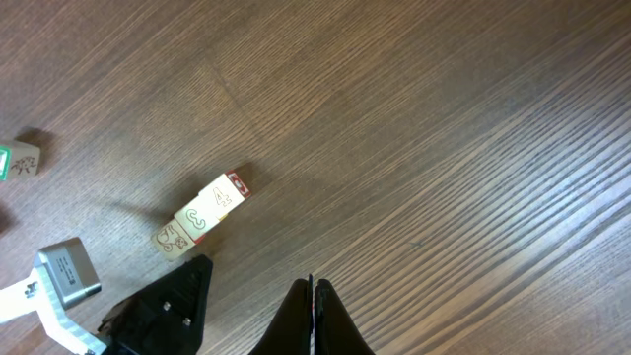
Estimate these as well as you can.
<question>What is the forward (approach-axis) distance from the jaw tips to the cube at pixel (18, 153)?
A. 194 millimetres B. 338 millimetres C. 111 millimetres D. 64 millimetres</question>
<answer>A.</answer>
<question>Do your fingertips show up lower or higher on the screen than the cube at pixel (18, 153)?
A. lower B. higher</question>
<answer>A.</answer>
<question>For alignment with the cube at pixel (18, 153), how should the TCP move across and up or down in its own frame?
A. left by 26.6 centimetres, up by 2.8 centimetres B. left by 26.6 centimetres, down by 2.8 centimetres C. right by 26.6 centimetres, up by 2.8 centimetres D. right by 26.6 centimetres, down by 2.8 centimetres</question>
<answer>B.</answer>
